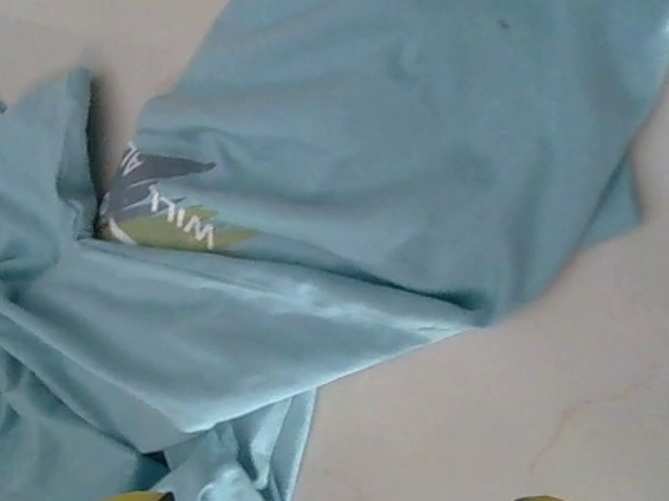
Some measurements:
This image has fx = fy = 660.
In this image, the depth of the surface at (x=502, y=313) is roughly 9.8 in.
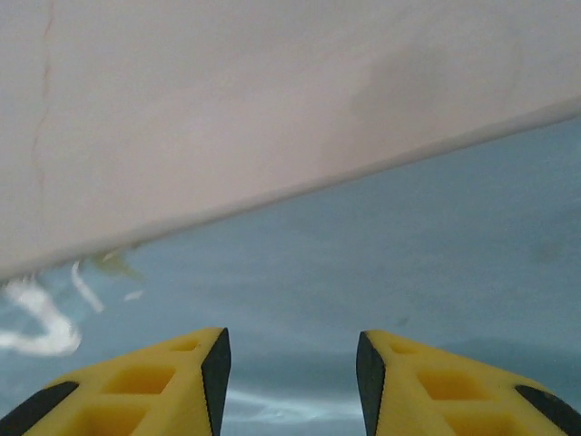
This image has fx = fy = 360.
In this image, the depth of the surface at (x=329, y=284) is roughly 7.2 in.
